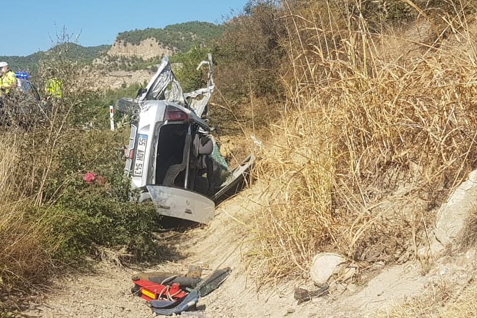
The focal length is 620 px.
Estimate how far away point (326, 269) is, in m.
5.152
